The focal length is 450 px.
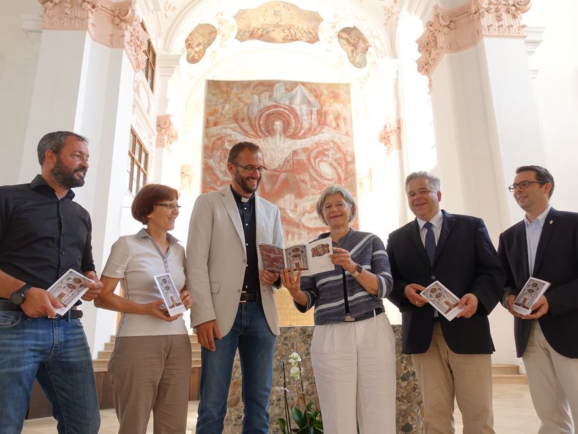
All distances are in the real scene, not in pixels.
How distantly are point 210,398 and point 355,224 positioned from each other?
14015 mm

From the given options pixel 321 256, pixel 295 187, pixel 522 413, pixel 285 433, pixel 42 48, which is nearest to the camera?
pixel 321 256

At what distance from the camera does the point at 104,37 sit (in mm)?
8923

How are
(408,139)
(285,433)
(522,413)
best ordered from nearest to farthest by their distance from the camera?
(285,433) → (522,413) → (408,139)

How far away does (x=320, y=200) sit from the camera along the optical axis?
9.60ft

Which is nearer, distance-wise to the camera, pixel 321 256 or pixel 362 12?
pixel 321 256

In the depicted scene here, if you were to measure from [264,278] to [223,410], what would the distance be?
766mm

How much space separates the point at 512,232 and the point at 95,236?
22.8 feet

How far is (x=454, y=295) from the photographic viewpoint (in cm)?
268

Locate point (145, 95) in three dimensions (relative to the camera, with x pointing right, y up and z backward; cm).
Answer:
(-407, 345, -1263)

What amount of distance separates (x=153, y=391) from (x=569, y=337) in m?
2.55

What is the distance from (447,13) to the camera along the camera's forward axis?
908cm

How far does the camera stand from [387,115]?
15.2 meters

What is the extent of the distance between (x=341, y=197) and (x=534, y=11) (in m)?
10.3

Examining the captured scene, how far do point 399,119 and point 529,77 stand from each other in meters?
6.11

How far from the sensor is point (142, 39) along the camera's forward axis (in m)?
9.74

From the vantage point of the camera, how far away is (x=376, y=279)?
8.68 feet

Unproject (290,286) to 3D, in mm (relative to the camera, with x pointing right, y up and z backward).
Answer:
(11, -406, -2632)

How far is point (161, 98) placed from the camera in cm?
1420

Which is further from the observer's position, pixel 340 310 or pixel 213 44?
pixel 213 44

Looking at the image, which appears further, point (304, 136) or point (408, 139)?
point (304, 136)

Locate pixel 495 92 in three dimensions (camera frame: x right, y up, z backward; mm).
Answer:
(3807, 2304, -8357)

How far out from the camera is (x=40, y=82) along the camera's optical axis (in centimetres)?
798
